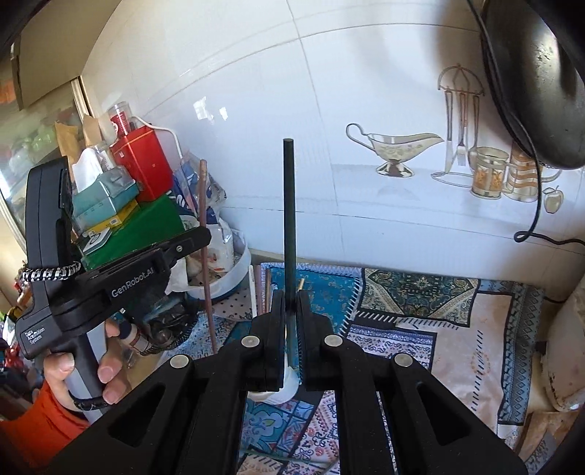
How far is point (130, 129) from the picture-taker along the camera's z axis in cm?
43.3

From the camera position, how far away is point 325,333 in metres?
0.09

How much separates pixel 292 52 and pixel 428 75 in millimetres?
179

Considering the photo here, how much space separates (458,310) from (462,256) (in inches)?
4.86

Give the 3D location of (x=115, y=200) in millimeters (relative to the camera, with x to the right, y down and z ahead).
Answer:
(-396, -96, 410)

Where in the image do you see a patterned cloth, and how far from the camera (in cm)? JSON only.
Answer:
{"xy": [420, 322], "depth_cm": 35.0}

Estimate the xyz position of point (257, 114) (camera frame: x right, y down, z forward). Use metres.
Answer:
(-0.046, -0.205, 0.322)

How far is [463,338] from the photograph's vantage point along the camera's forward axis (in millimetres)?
293

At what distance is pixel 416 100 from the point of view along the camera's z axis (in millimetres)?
202

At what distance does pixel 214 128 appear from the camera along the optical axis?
37.6 cm

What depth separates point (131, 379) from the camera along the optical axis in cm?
38.4

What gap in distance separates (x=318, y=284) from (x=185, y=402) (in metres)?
0.46

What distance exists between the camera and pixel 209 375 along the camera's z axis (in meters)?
0.06

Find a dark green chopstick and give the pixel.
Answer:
(288, 204)

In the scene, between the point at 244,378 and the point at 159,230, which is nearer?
the point at 244,378

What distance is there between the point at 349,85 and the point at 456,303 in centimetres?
42.9

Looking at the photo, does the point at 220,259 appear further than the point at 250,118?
Yes

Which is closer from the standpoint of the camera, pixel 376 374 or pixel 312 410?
pixel 376 374

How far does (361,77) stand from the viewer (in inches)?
8.51
